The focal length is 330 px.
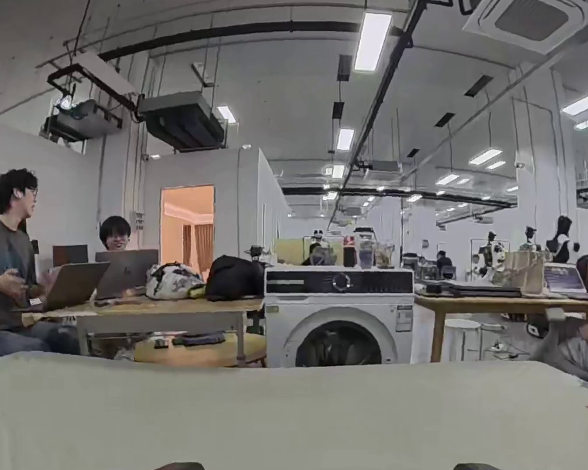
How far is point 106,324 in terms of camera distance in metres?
1.25

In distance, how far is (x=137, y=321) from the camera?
1.24m

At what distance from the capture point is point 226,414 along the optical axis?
58.8cm

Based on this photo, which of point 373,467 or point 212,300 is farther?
point 212,300

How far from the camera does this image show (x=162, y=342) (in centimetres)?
180.2

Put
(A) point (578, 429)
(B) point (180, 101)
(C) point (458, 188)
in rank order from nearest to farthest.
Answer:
(A) point (578, 429)
(B) point (180, 101)
(C) point (458, 188)

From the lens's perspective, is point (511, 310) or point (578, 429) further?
point (511, 310)

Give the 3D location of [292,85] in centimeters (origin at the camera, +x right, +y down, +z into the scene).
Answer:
(-10.3, -361.8, 764.0)

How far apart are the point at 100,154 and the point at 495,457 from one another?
683.3 cm

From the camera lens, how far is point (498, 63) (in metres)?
5.54

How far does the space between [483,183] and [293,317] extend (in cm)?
809.2

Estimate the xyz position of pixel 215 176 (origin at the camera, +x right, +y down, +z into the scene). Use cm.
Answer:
(-147.2, -115.2, 624.0)

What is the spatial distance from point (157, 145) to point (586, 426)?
736.3 cm

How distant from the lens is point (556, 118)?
513.5cm

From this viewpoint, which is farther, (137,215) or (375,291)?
(137,215)

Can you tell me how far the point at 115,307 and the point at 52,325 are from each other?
503 mm

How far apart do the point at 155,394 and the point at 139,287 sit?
0.81m

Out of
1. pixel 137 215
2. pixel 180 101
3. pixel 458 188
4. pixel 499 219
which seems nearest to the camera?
pixel 180 101

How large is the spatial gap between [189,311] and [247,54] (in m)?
6.50

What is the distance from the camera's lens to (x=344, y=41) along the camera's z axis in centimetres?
584.6

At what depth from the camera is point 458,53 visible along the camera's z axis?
5.55 meters

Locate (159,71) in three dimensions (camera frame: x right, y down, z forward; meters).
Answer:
(-2.667, -3.394, 5.982)

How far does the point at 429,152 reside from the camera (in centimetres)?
844.6
